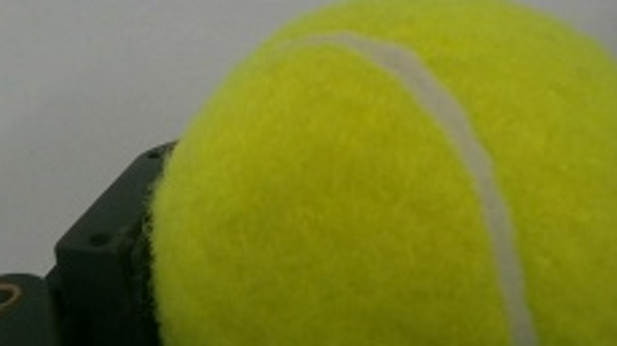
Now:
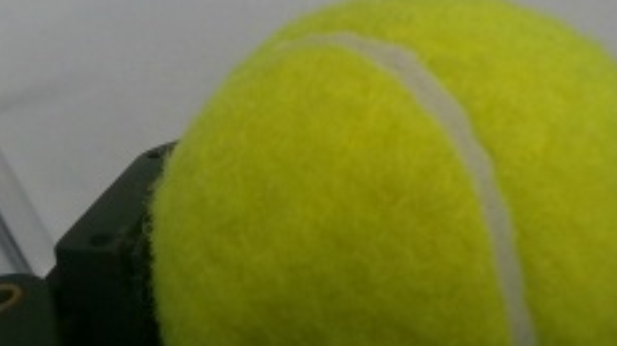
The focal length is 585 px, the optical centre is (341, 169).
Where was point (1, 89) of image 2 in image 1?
out of view
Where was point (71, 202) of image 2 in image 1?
out of view
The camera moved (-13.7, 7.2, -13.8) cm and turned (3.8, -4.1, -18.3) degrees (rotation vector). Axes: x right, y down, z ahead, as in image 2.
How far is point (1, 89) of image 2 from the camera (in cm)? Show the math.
Match in image 1: out of view, so can't triangulate
Depth ≈ 22.2 cm
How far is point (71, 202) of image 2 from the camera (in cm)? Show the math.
Match in image 1: out of view, so can't triangulate
Depth ≈ 21.5 cm
